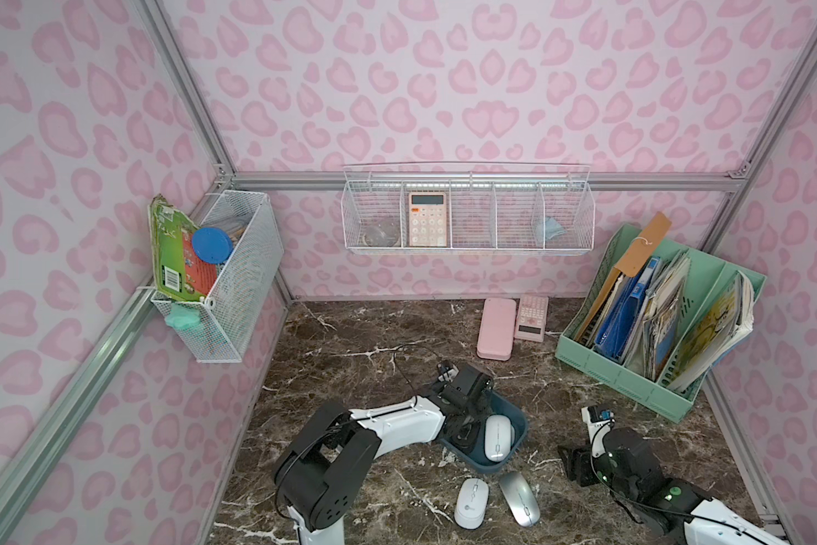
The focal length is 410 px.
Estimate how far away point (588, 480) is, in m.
0.753
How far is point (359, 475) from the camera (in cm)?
49.3
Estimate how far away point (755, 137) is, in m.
0.913
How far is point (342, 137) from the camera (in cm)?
91.4
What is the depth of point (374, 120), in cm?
88.7
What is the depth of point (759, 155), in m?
0.909
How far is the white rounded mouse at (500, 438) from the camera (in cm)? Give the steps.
Actual size ≈ 11.3 cm
Edges: (500, 413), (500, 463)
Size in the image = 463 - 413 = 50 px
Distance from the camera = focal length * actual size / size in the image = 410 * 11.3 / 50 = 92.7 cm
